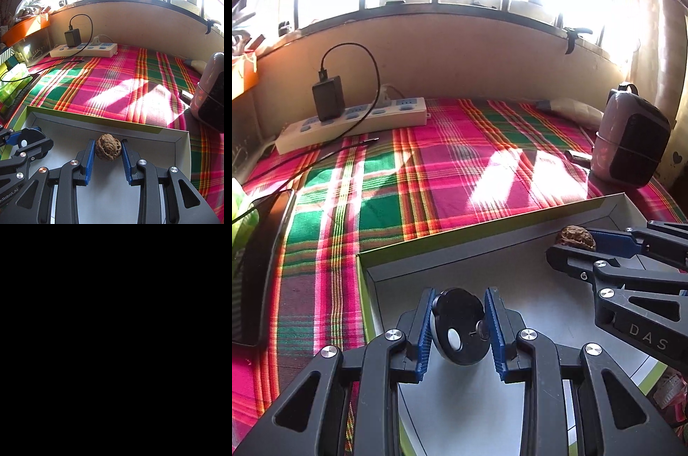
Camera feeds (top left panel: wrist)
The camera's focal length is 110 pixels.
1. How far back from the lens is the surface at (76, 54)?
a. 1.06m b. 0.30m c. 0.56m
b
2. How far away from the viewer does the open box near (183, 138) sit?
a. 0.11m b. 0.21m
a
3. Hey, which is nearer the camera, the surface at (134, 167) or the surface at (183, 154)?
a. the surface at (134, 167) b. the surface at (183, 154)
a
